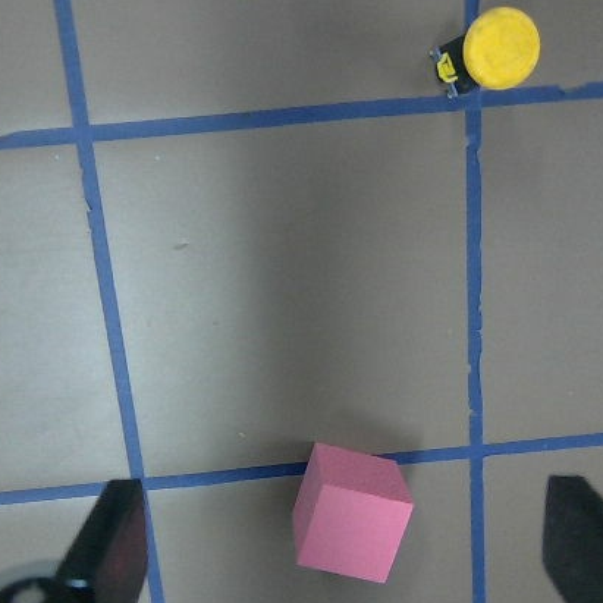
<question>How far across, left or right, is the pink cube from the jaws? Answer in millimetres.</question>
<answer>Right: 19 mm</answer>
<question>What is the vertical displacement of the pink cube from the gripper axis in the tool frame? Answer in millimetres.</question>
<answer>Down: 129 mm</answer>
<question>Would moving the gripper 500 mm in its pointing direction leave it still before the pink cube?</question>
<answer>No</answer>
